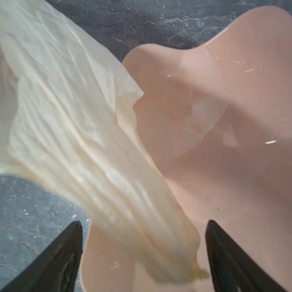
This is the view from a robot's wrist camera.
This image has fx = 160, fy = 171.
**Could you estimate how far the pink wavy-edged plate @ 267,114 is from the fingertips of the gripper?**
The gap is 14.2 cm.

